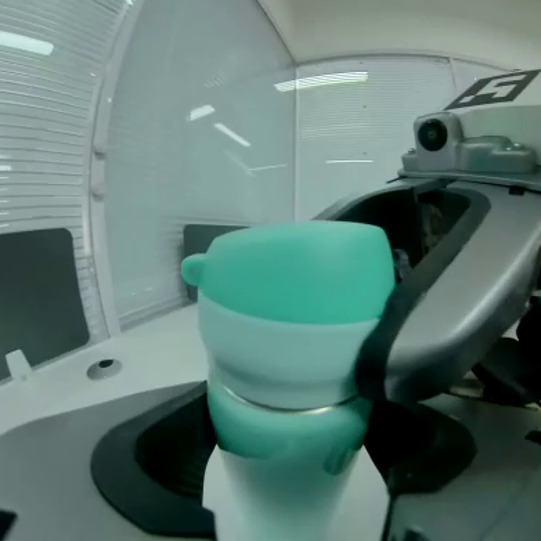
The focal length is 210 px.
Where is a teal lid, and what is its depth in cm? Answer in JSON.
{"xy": [312, 271], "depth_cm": 4.3}
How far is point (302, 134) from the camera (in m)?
1.317
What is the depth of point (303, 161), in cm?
136.0
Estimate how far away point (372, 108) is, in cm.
112.0
